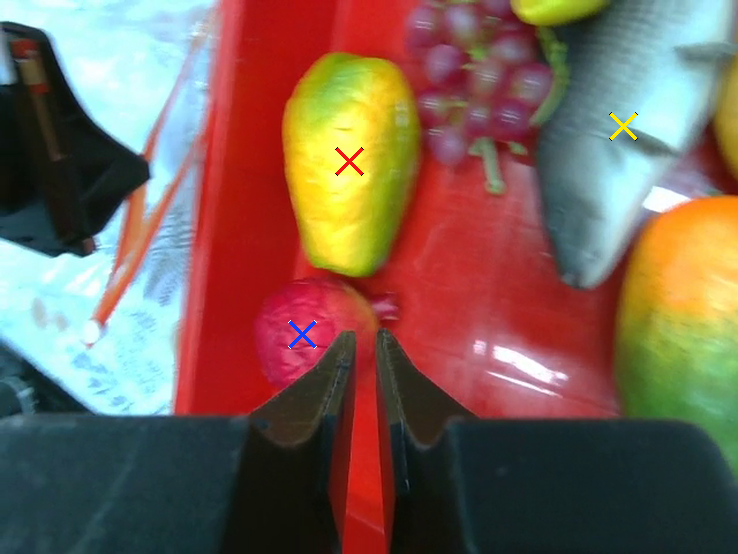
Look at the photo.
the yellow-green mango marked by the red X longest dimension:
10 cm.
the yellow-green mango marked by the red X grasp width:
7 cm.
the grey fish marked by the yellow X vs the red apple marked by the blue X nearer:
The grey fish.
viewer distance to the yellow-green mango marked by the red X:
20 cm.
